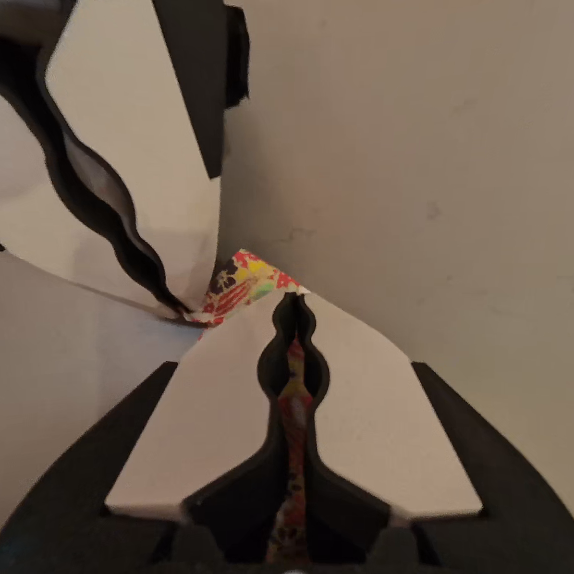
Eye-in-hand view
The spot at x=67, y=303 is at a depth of 15.5cm.
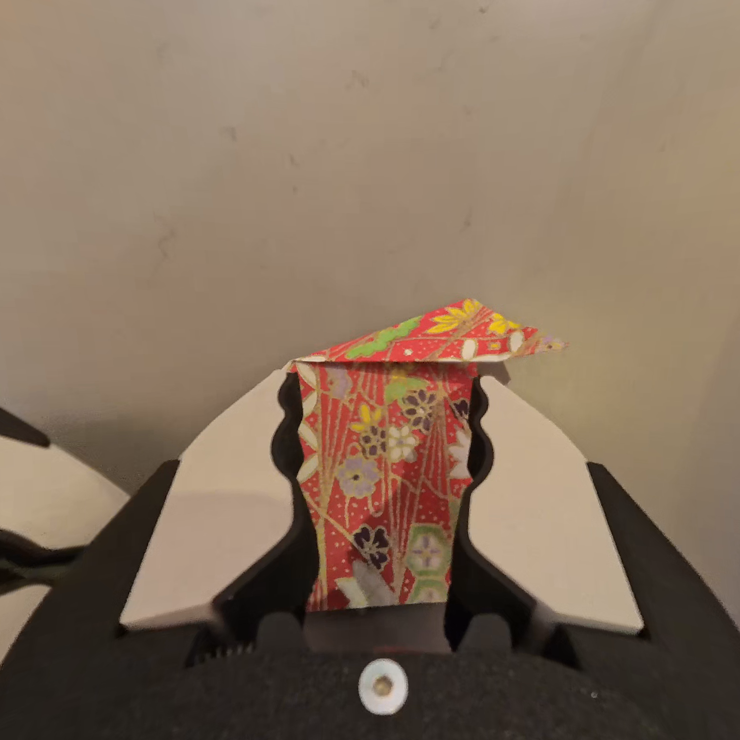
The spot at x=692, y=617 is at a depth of 5.5cm.
